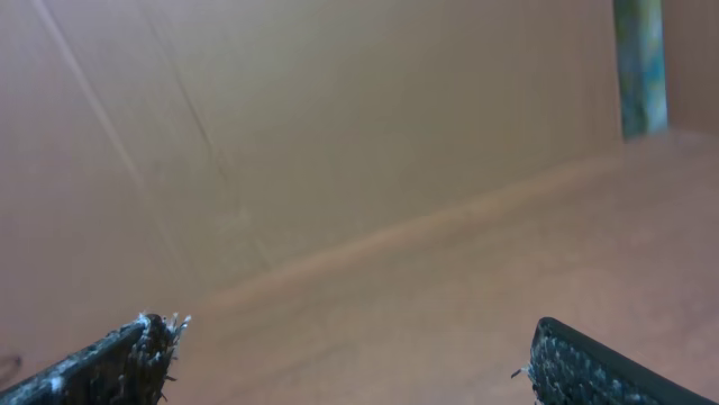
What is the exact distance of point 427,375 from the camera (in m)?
0.330

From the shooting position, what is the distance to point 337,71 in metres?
0.573

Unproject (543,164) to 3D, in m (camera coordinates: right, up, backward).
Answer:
(0.331, 0.064, -0.643)

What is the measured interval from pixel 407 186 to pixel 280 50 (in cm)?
30.1

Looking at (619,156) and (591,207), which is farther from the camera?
(619,156)

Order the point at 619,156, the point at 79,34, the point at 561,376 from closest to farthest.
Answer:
the point at 561,376
the point at 79,34
the point at 619,156

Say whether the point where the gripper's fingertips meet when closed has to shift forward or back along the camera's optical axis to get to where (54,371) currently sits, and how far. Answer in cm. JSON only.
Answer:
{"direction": "back", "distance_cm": 3.3}

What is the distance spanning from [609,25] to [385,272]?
1.755 feet

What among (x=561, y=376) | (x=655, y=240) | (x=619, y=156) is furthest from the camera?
(x=619, y=156)

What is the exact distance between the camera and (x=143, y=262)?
64.9 centimetres

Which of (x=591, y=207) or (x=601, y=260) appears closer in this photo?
(x=601, y=260)

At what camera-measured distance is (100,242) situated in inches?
24.90

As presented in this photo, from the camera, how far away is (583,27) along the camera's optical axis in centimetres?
58.0

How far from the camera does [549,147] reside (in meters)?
0.635

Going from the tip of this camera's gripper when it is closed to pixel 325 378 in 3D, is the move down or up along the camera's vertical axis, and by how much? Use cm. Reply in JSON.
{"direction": "down", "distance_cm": 14.4}

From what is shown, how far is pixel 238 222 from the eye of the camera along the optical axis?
638 mm

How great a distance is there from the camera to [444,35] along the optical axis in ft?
1.864

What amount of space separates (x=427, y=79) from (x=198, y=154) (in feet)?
1.290

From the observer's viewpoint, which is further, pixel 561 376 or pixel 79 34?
pixel 79 34

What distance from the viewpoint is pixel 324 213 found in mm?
642

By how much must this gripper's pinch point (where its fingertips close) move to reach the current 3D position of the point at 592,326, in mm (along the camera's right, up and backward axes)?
(207, -75, -221)

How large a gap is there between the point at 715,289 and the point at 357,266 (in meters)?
0.389

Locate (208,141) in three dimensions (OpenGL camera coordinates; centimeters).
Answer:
(-24.1, 9.7, -59.3)

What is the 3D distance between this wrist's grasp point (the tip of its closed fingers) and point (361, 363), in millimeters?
303

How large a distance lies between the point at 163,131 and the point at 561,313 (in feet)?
1.967

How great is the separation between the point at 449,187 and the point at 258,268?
374 mm

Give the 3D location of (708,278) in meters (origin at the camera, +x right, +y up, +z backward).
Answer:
(0.312, -0.068, -0.320)
